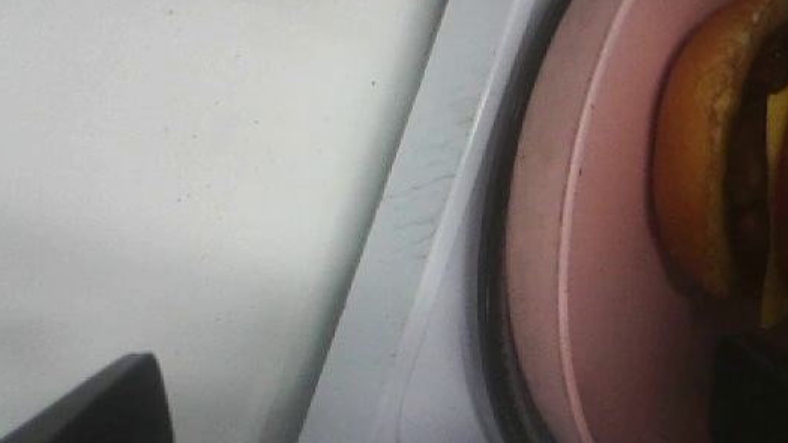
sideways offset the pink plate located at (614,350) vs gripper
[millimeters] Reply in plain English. I need to move sideways to line up with the pink plate located at (614,350), and the move is 64 millimeters right.
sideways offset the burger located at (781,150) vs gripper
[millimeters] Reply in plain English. I need to move sideways to line up with the burger located at (781,150), and the move is 100 millimeters right.
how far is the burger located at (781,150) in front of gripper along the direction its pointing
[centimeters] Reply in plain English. Along where the gripper points, the separation between its tips and the burger located at (781,150) is 9.9 centimeters.
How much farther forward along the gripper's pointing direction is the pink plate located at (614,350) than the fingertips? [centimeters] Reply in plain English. To be level with the pink plate located at (614,350), the gripper must still advance 11.6 centimeters.
